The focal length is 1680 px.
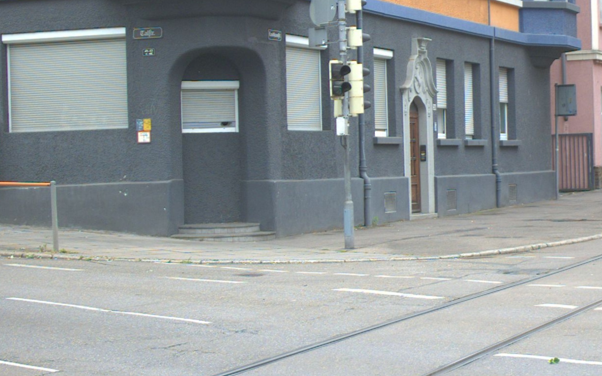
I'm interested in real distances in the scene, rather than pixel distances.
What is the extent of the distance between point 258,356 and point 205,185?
16303 millimetres

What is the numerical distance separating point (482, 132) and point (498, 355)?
87.7 ft

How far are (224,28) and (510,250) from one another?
6.12 metres

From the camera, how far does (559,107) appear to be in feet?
148

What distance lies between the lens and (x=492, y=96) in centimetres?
4004

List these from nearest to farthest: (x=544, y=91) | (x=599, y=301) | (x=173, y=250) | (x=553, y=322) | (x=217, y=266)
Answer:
(x=553, y=322) → (x=599, y=301) → (x=217, y=266) → (x=173, y=250) → (x=544, y=91)

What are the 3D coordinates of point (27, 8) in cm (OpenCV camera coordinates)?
(-477, -311, 2957)

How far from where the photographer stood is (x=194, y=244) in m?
26.7

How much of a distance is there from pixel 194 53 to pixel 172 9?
2.68 ft

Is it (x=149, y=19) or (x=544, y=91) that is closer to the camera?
(x=149, y=19)

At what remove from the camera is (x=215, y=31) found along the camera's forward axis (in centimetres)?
2805

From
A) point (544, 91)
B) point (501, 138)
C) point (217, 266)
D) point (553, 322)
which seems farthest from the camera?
point (544, 91)

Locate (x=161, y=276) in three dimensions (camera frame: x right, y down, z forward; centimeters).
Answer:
(-167, 106, 2038)

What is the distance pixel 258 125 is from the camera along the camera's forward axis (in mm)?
29158

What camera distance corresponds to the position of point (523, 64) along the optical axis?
42.2 meters

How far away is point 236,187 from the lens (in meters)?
29.3

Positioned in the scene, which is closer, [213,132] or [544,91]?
[213,132]

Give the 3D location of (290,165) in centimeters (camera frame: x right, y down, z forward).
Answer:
(-18, -38, 2916)

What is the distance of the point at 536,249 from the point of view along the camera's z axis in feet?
87.2

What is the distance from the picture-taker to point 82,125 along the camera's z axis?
29.3 metres

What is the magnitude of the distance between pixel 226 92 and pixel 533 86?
1546cm

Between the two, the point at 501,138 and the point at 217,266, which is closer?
the point at 217,266

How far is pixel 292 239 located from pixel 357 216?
3.46 meters
